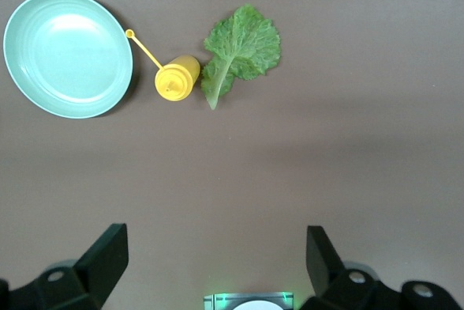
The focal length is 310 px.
(1) In the wrist camera, up or down from the end effector centerline, how far is the yellow squeeze bottle at x=176, y=78? Reply in plain English.
Solution: You need 0.087 meters up.
(2) What lateral offset do the fingertips have to make up to be aligned with the green lettuce leaf at x=242, y=41? Reply in plain English.
Solution: 0.018 meters right, roughly.
(3) Relative to where the hand is now, is the yellow squeeze bottle at x=176, y=78 left or right? Reply in plain English.
Solution: Left, that's it.
